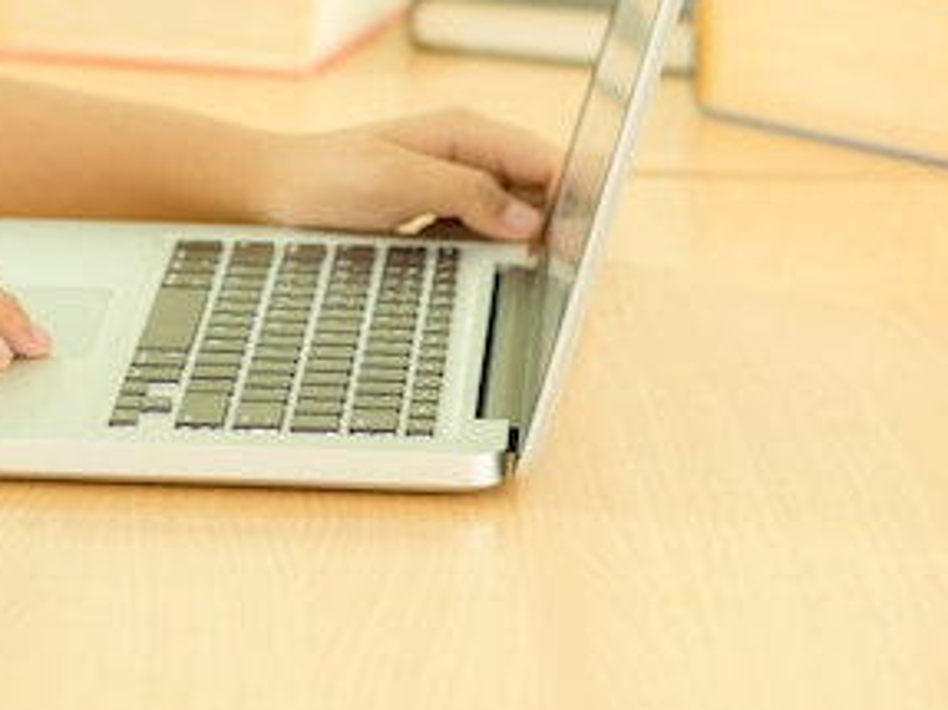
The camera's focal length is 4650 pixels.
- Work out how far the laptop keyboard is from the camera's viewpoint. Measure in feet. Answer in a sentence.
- Judging by eye, the laptop keyboard is 5.0 feet from the camera.
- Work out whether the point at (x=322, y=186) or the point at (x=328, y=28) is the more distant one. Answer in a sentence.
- From the camera's viewpoint, the farther of the point at (x=322, y=186) and the point at (x=328, y=28) is the point at (x=328, y=28).
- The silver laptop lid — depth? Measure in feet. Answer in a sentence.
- From the viewpoint of this photo, the silver laptop lid is 4.9 feet away.
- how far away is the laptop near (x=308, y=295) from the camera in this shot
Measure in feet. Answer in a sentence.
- The z-distance from the camera to the laptop near (x=308, y=295) is 5.2 feet.
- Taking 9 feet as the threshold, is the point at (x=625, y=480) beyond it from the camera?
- No.
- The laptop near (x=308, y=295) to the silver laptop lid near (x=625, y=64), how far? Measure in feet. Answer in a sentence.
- The distance from the laptop near (x=308, y=295) to the silver laptop lid near (x=625, y=64) is 0.5 feet.
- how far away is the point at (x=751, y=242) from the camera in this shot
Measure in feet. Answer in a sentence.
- The point at (x=751, y=242) sits 5.6 feet from the camera.
